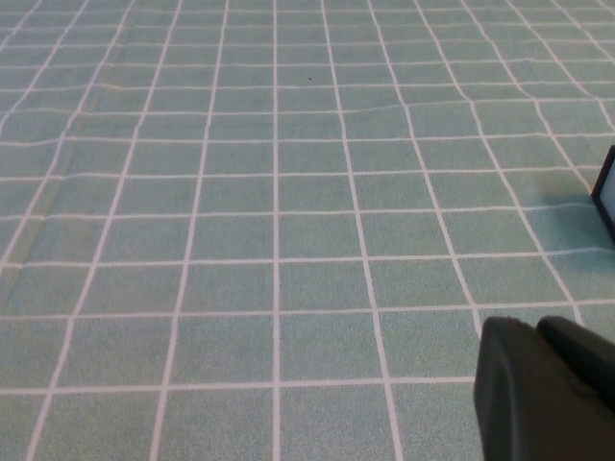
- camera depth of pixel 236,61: 50.3 cm
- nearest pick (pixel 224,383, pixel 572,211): pixel 224,383
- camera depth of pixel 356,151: 39.8 cm
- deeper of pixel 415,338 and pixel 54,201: pixel 54,201
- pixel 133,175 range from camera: 37.6 cm
